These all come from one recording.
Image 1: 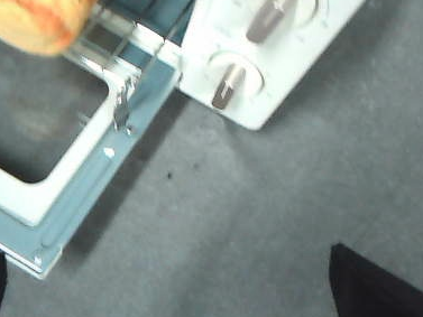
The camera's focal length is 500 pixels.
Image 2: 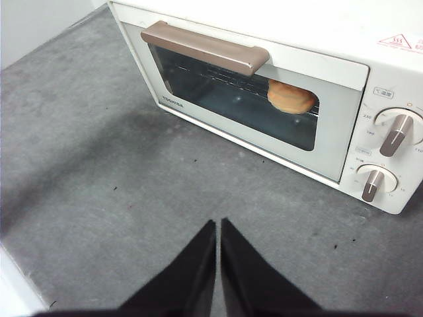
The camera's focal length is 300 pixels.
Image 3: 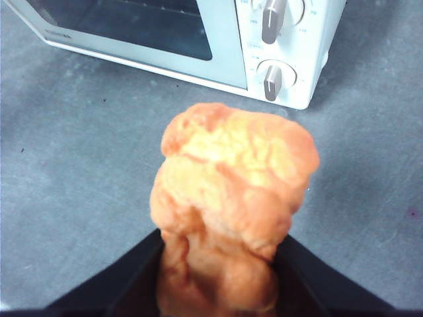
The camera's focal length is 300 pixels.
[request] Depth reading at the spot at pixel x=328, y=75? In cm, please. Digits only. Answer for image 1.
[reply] 43.1
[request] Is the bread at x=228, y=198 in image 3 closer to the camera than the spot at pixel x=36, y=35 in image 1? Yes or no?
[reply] yes
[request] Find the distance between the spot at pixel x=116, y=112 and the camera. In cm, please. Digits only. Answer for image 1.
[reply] 32.3
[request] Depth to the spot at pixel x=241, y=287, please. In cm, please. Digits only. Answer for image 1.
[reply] 35.0
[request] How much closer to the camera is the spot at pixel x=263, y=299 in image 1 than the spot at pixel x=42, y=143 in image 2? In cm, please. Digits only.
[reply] 17.8
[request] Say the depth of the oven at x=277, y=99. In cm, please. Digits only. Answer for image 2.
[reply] 30.9
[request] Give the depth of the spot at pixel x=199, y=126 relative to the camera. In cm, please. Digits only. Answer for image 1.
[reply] 38.8
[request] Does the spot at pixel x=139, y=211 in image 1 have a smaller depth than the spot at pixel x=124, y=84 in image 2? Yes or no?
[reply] yes
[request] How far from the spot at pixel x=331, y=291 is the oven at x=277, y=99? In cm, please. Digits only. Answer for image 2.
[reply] 20.7
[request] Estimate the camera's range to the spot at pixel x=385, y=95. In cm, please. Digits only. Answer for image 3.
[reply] 33.4
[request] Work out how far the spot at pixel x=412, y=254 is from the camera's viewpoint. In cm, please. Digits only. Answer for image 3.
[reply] 27.2
